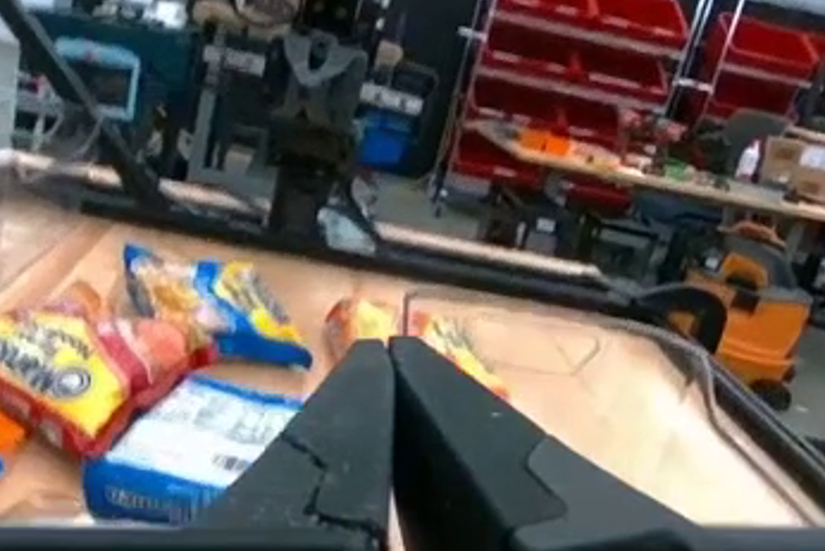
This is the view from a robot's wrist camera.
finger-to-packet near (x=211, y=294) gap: 45 cm
